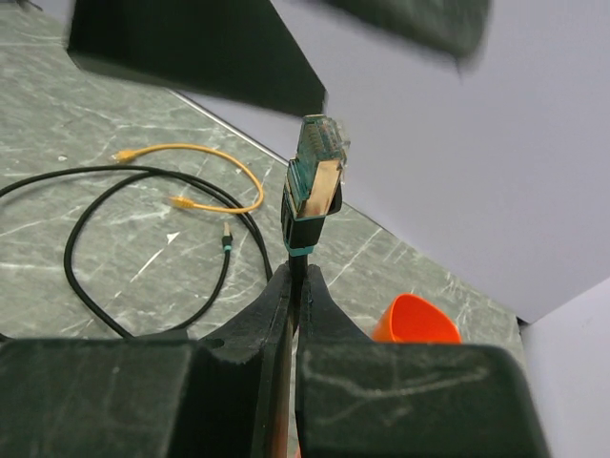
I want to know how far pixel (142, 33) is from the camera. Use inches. Approx. 4.4 inches.
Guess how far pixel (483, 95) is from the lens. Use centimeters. Approx. 55.6 centimeters.
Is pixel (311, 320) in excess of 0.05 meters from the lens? Yes.
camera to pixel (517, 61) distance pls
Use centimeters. Approx. 51.5 centimeters.
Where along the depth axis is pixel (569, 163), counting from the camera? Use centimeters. Approx. 56.7 centimeters.
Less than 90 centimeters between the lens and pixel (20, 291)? Yes.
